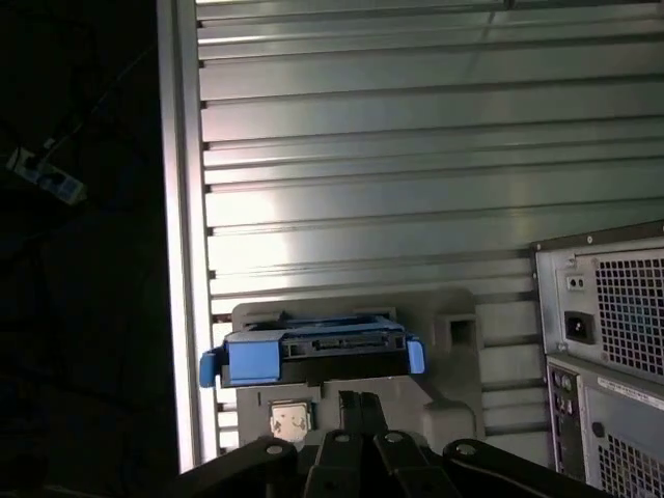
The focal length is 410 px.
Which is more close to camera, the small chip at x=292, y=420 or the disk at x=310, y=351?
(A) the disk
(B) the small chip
(A)
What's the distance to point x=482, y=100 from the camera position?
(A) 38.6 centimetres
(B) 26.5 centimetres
(A)
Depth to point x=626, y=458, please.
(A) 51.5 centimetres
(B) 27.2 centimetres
(B)
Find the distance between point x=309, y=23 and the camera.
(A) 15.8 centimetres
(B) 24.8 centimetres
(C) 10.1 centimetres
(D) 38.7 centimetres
(D)
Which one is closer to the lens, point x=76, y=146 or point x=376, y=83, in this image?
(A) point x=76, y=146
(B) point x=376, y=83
(B)
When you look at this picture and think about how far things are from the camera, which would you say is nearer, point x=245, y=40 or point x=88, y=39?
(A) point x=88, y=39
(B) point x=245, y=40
(B)
